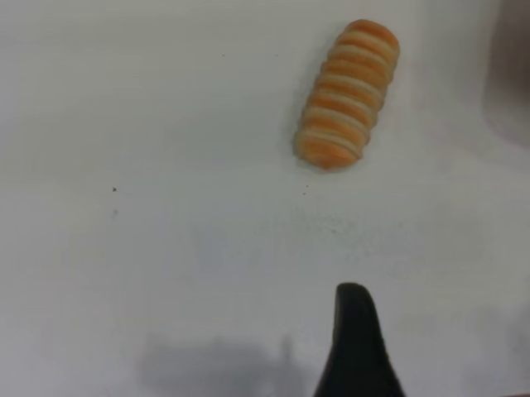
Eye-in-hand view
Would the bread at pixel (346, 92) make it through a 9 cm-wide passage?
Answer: Yes.
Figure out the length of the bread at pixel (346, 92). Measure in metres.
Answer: Approximately 0.148 m.
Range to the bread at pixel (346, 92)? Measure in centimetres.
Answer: Approximately 44.7 cm.
